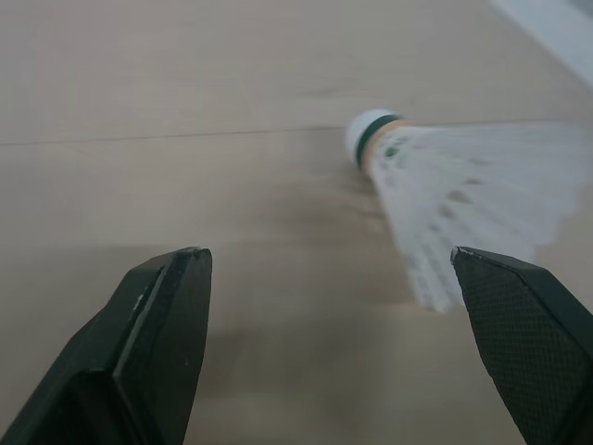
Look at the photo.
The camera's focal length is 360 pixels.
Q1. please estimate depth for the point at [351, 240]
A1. 12.5 cm.

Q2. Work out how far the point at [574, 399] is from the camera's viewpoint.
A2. 5.9 cm.

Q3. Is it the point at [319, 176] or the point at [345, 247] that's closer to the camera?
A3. The point at [345, 247].

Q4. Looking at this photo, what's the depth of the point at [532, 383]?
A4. 6.8 cm.

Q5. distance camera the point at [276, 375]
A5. 8.1 cm.

